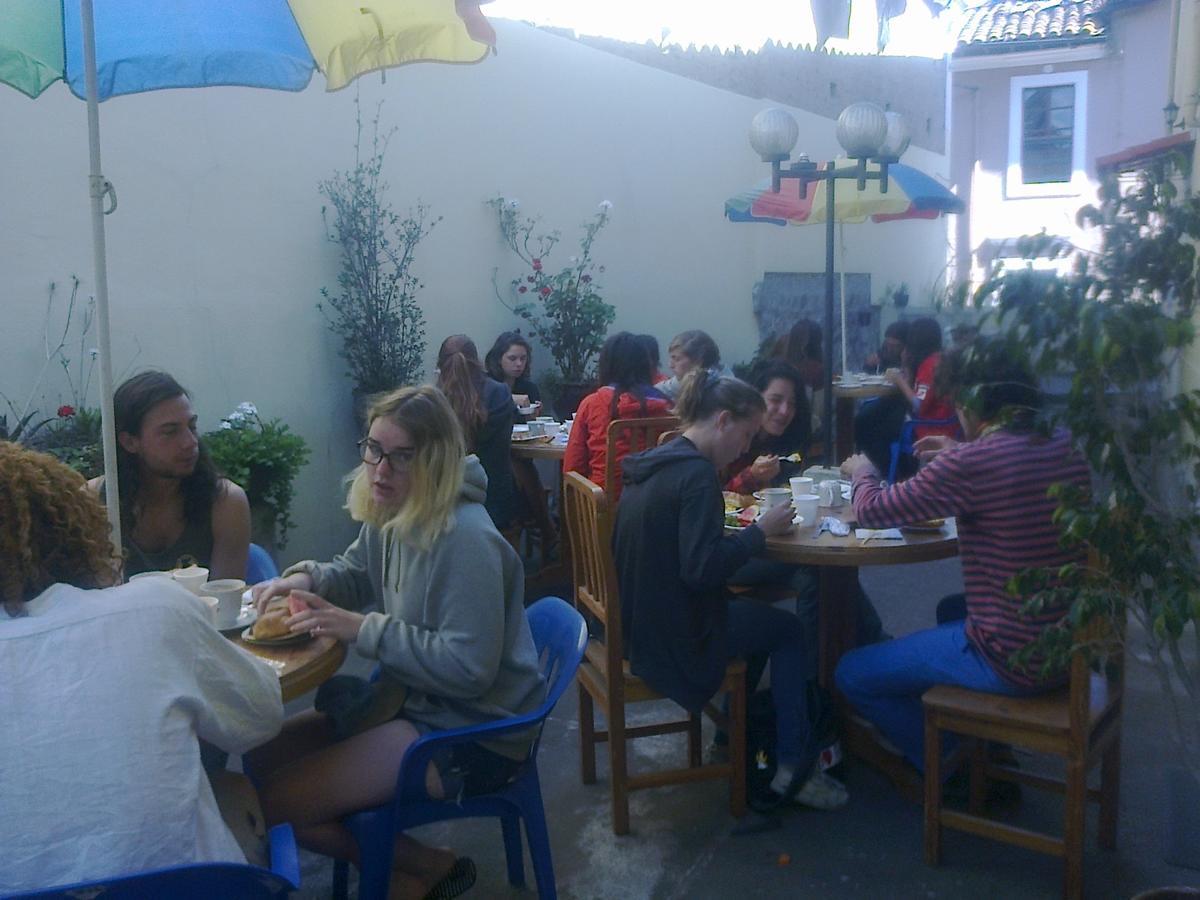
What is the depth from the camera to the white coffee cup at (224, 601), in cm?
243.0
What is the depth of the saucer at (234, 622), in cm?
244.7
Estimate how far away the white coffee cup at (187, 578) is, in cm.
244.3
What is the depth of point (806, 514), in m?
3.37
